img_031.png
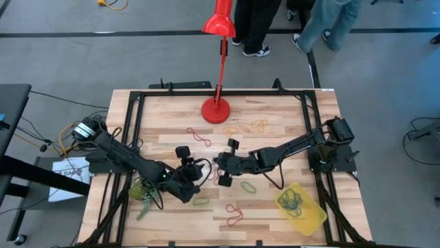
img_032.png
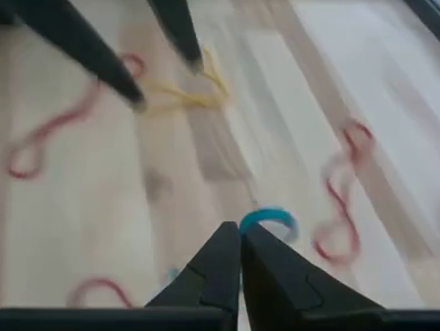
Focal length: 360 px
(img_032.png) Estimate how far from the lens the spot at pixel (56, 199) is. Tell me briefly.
Roughly 23.2 centimeters.
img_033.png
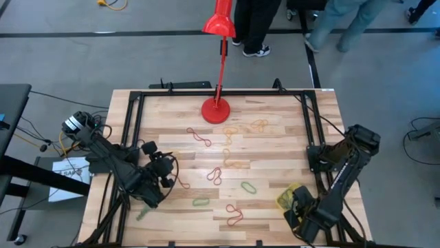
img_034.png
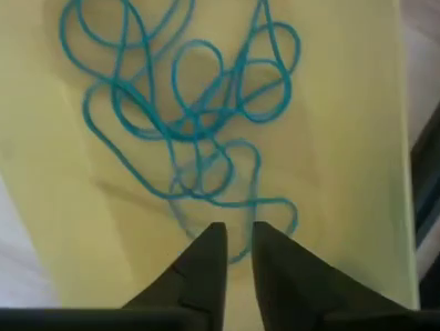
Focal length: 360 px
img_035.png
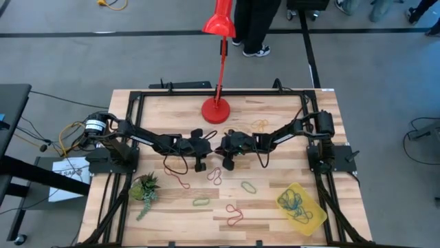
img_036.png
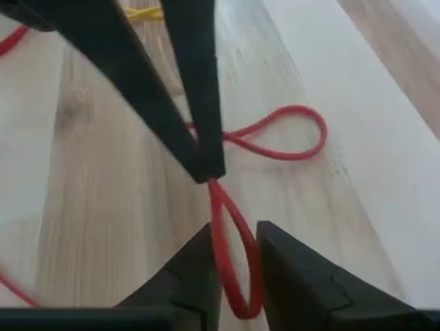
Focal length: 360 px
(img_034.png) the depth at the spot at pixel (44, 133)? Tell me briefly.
I'd say 16.7 centimeters.
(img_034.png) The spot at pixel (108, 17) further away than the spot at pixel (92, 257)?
No
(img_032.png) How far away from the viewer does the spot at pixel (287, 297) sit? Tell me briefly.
Around 6.4 centimeters.
